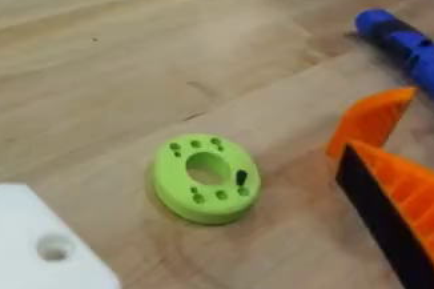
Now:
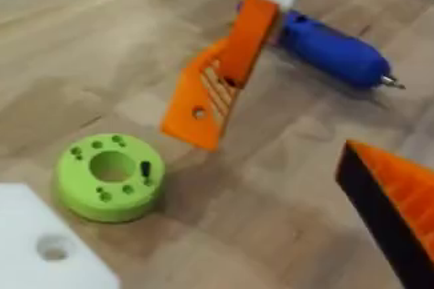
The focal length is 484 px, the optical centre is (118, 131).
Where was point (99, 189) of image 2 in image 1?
[193, 190]
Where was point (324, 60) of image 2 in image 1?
out of view
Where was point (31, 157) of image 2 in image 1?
[130, 143]
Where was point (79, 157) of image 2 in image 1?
[177, 154]
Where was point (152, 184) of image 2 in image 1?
[246, 194]
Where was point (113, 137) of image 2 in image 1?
[212, 139]
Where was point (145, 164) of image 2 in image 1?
[241, 173]
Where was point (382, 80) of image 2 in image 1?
out of view
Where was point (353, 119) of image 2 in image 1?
out of view
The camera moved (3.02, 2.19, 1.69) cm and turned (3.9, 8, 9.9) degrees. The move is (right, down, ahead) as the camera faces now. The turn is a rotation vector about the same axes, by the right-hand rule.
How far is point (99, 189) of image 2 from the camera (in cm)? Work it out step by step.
Same point in image 1: (193, 190)
Lens distortion: small
Corrected for the turn = (193, 190) rotated by (-3.9, -8, -9.9) degrees = (137, 215)
Shift in x = 137 - 99 = 38 px
Pixels from centre = 137 - 118 = 19 px
Depth = (focal length · move right - pixels from centre · move ahead) / shift = (484 · 3.02 - 19 · 1.69) / 38 = (1461.68 - 32.11) / 38 = 1429.57 / 38 = 37.6 cm
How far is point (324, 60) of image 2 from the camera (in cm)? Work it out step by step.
Same point in image 1: out of view, so can't triangulate
Depth by eye ≈ 53.9 cm
